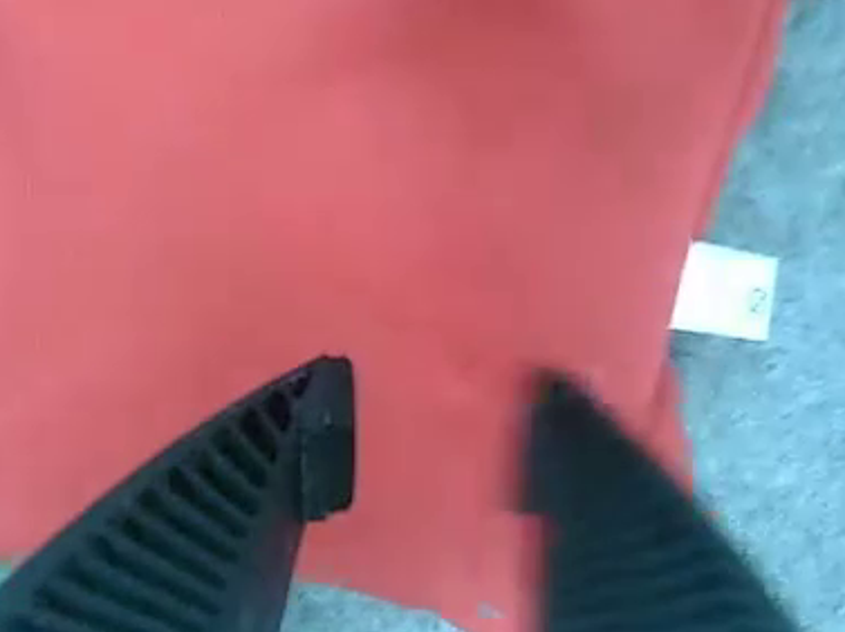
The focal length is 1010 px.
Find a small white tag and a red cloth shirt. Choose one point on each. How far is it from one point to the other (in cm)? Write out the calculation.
Small white tag: at (727, 285), depth ≈ 21.2 cm
Red cloth shirt: at (344, 23), depth ≈ 17.9 cm
Difference in the image plane ≈ 9.2 cm
Depth difference = 21.2 - 17.9 = 3.3 cm
Straight-line distance = sqrt(difference in the image plane^2 + depth difference^2) = sqrt(9.2^2 + 3.3^2) = 9.8 cm
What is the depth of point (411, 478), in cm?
20.4
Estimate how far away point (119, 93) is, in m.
0.180
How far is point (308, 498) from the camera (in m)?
0.118
